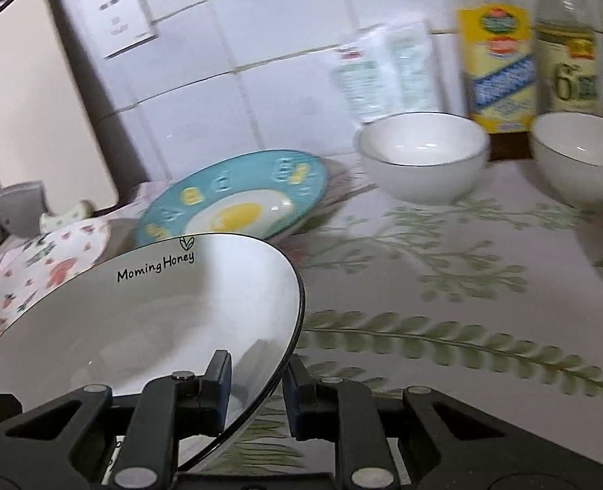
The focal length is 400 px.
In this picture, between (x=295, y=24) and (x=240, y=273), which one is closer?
(x=240, y=273)

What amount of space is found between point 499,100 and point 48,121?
0.562 m

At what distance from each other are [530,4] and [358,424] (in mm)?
437

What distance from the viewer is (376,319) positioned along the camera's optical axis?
0.257 meters

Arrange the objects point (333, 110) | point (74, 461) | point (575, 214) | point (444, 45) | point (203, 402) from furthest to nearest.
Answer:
point (333, 110) → point (444, 45) → point (575, 214) → point (203, 402) → point (74, 461)

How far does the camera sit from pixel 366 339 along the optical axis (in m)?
0.246

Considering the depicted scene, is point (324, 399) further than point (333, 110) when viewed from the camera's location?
No

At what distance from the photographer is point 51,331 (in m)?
0.202

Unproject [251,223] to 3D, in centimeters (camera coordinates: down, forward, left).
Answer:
(-2.1, 38.5, 4.8)

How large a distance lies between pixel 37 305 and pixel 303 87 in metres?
0.359

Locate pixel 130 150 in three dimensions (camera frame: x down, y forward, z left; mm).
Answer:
(-140, 526, 243)

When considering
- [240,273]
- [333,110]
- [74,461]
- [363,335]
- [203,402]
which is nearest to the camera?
[74,461]

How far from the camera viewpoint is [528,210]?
306 millimetres

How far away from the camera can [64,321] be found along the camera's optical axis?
20.9 cm

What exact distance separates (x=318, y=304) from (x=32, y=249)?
392 mm

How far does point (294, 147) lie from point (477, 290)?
30.4 cm

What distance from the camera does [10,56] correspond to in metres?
0.412

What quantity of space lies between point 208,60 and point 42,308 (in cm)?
34.8

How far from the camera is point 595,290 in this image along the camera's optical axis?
22.2 centimetres

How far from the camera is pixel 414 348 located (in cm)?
23.0

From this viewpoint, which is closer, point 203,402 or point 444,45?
point 203,402

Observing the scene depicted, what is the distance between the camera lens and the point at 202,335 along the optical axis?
197mm

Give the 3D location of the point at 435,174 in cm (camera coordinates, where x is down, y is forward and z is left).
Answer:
(-5.4, 28.6, -10.1)
